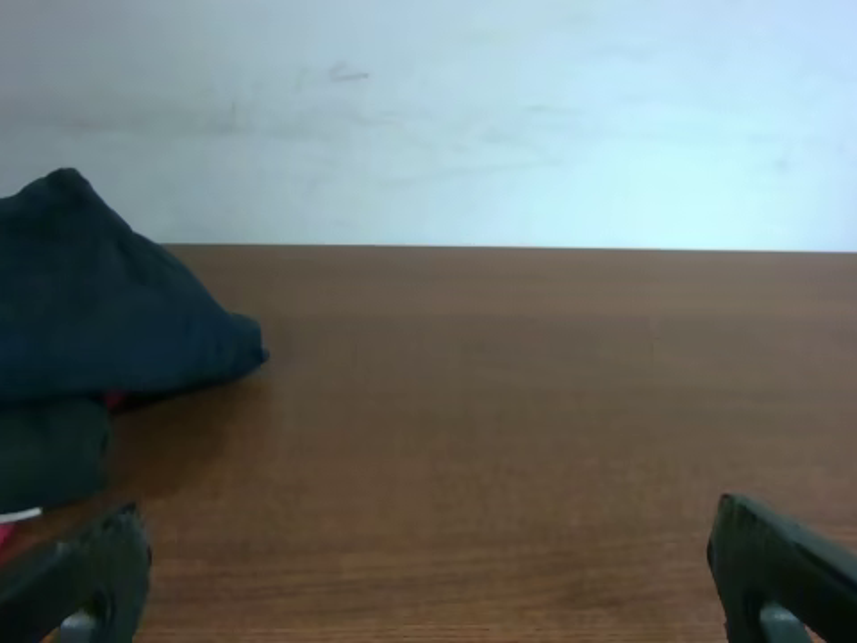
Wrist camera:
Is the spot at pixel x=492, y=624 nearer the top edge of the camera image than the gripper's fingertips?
no
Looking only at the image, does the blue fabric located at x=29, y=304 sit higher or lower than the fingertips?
higher
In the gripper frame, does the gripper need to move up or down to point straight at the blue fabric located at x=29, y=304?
down
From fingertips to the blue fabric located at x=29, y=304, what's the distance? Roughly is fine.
26cm
